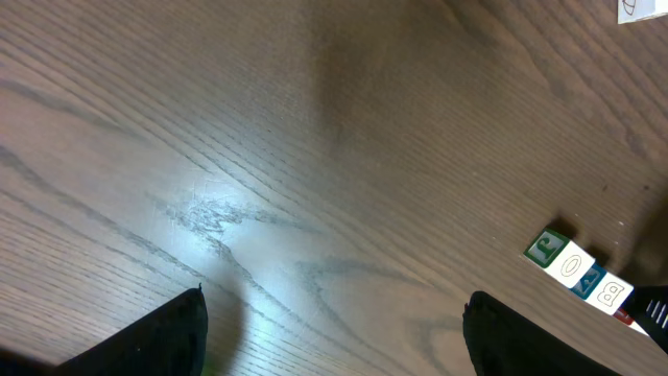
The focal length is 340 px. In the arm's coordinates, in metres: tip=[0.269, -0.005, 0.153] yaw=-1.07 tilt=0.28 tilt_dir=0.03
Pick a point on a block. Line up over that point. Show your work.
Block: pixel (555, 254)
Spot straight below the gripper: (307, 188)
Gap right in the image ~ 0.190 m
Gap up in the image ~ -0.049 m
Image right, in the arm's axes = (cos(yaw), sin(yaw)) = (cos(-1.07), sin(-1.07)) = (0.480, -0.877)
Image up, in the arm's axes = (-sin(yaw), cos(yaw)) = (0.877, 0.480)
Move = gap right * image right + gap up * image up = 0.190 * (0.480, -0.877) + (-0.049) * (0.877, 0.480) = (0.048, -0.190) m
New position = tip + move = (0.269, -0.005) + (0.048, -0.190) = (0.317, -0.195) m
Length of the move = sqrt(0.048**2 + (-0.190)**2) = 0.196 m
Lined up before the move (within 0.02 m)? 0.196 >= 0.02, so no
